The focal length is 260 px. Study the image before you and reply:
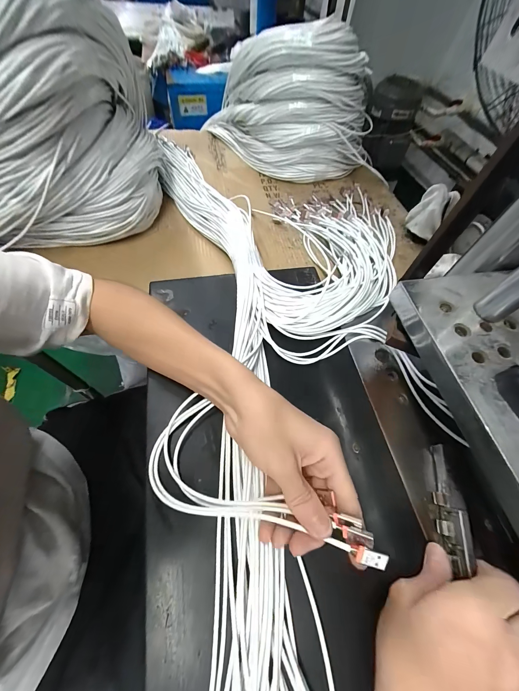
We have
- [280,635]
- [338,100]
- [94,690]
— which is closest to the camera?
[280,635]

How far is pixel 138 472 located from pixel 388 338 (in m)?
0.48

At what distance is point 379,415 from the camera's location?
0.30 m

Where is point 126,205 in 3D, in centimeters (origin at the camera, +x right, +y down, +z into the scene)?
(-22.1, -23.3, 43.2)

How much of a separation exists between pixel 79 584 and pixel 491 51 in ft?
2.46

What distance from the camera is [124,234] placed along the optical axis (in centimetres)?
46.5

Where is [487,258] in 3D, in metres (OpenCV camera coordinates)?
(0.245, -0.093, 0.278)

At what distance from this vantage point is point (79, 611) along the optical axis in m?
0.36

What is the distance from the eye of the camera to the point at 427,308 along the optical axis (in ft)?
0.76

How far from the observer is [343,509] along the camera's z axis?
197 mm

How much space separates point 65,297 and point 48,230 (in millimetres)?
260

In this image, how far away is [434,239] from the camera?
0.34 meters

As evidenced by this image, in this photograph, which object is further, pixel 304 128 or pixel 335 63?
pixel 304 128

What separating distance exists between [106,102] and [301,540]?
0.62 meters

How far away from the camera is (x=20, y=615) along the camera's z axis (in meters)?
0.30

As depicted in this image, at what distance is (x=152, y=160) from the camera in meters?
0.45

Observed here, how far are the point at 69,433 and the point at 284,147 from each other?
699mm

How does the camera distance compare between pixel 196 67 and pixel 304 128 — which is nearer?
pixel 304 128

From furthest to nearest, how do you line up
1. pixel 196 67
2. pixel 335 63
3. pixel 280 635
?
1. pixel 196 67
2. pixel 335 63
3. pixel 280 635

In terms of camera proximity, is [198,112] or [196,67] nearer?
[198,112]

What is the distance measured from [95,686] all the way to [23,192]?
65.7cm

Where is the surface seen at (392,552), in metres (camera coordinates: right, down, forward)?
(0.125, 0.194, 0.242)

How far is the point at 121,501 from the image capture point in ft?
1.48
